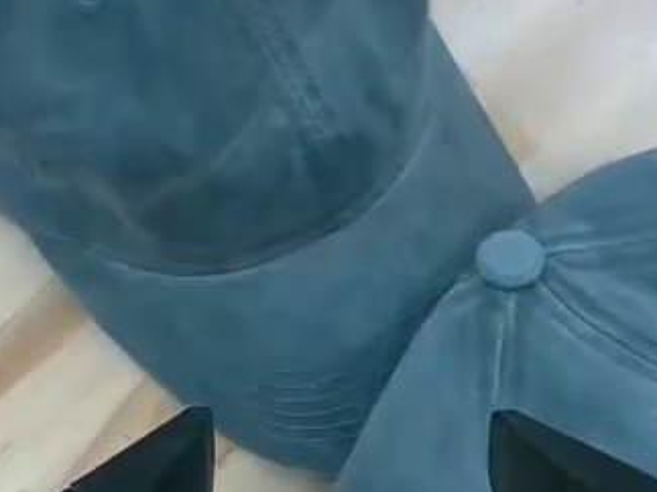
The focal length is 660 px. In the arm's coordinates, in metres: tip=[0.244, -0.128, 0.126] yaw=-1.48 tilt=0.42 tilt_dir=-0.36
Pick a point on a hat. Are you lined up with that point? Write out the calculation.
Hat: at (631, 324)
Spot straight below the gripper: (271, 391)
Error right in the picture ≈ 0.085 m
Error up in the picture ≈ 0.020 m
Picture right, in the arm's axes = (cos(yaw), sin(yaw)) = (cos(-1.48), sin(-1.48)) = (0.091, -0.996)
Picture up, in the arm's axes = (-sin(yaw), cos(yaw)) = (0.996, 0.091)
Move = error right · picture right + error up · picture up = 0.085 · (0.091, -0.996) + 0.020 · (0.996, 0.091) = (0.028, -0.083) m
New position = tip + move = (0.244, -0.128) + (0.028, -0.083) = (0.272, -0.211) m
Length of the move = √(0.028² + (-0.083)²) = 0.088 m
Lined up (within 0.02 m)? 0.088 ≥ 0.02, so no
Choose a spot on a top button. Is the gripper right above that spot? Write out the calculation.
Top button: at (509, 253)
Spot straight below the gripper: (271, 391)
Error right in the picture ≈ 0.055 m
Error up in the picture ≈ 0.038 m
Picture right, in the arm's axes = (cos(yaw), sin(yaw)) = (cos(-1.48), sin(-1.48)) = (0.091, -0.996)
Picture up, in the arm's axes = (-sin(yaw), cos(yaw)) = (0.996, 0.091)
Move = error right · picture right + error up · picture up = 0.055 · (0.091, -0.996) + 0.038 · (0.996, 0.091) = (0.043, -0.051) m
New position = tip + move = (0.244, -0.128) + (0.043, -0.051) = (0.287, -0.179) m
Length of the move = √(0.043² + (-0.051)²) = 0.067 m
Lined up (within 0.02 m)? 0.067 ≥ 0.02, so no
